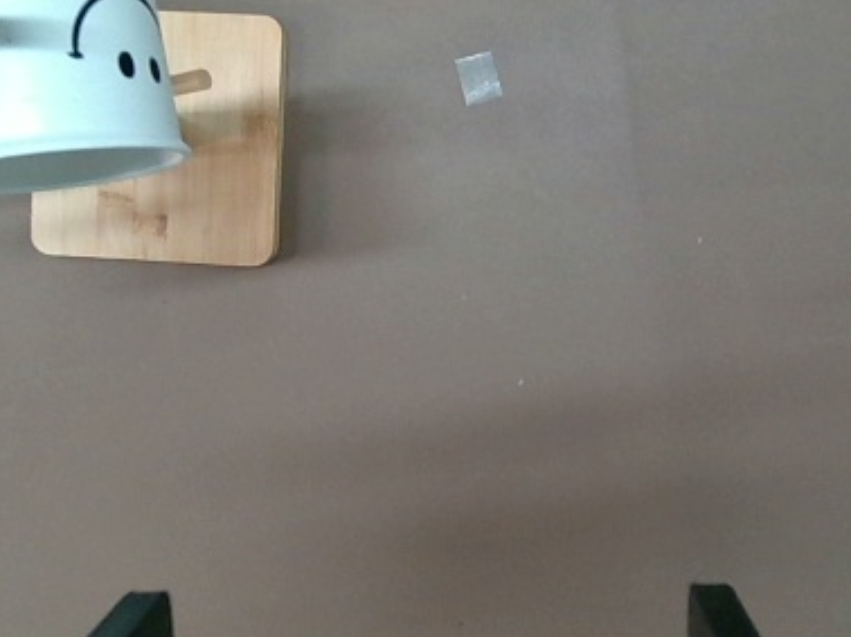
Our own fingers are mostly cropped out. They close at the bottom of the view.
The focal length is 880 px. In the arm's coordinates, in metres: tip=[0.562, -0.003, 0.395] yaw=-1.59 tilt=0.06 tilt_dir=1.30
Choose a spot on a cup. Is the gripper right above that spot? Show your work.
Cup: at (30, 43)
Where the gripper would land: (511, 327)
Offset right in the picture ~ -0.144 m
Offset up in the picture ~ 0.132 m
Picture right, in the arm's axes = (cos(yaw), sin(yaw)) = (cos(-1.59), sin(-1.59)) = (-0.019, -1.000)
Picture up, in the arm's axes = (-sin(yaw), cos(yaw)) = (1.000, -0.019)
Move = offset right * picture right + offset up * picture up = -0.144 * (-0.019, -1.000) + 0.132 * (1.000, -0.019) = (0.135, 0.141) m
Target = tip + move = (0.562, -0.003) + (0.135, 0.141) = (0.697, 0.138) m
Length of the move = sqrt(0.135**2 + 0.141**2) = 0.195 m
Lined up (within 0.02 m)? 0.195 >= 0.02, so no
